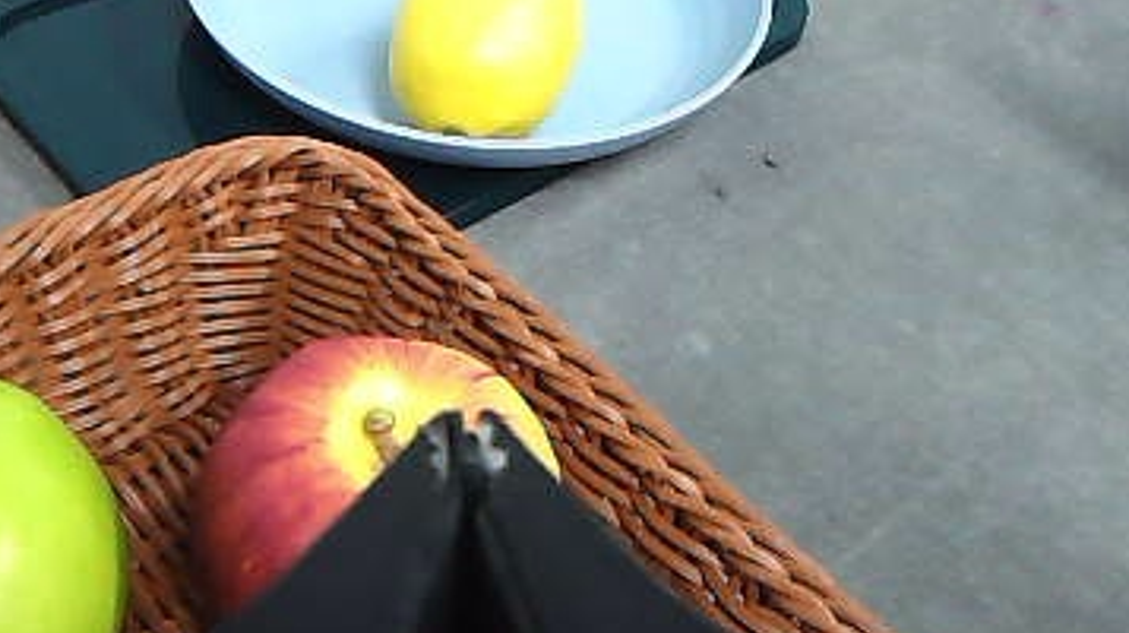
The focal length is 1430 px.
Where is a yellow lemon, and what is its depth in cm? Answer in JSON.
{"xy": [488, 26], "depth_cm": 42.1}
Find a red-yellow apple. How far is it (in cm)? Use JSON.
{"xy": [339, 403], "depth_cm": 28.6}
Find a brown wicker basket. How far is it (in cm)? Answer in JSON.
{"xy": [137, 302], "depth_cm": 35.0}
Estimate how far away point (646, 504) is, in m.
0.30
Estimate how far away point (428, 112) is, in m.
0.42
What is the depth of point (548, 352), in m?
0.32
